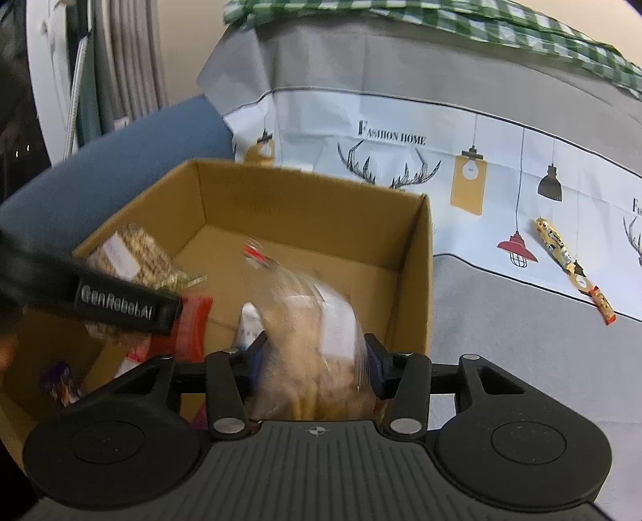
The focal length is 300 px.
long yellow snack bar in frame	1
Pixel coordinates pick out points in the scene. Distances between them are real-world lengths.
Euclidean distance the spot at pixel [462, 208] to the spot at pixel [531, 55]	14 inches
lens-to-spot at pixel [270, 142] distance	20 inches
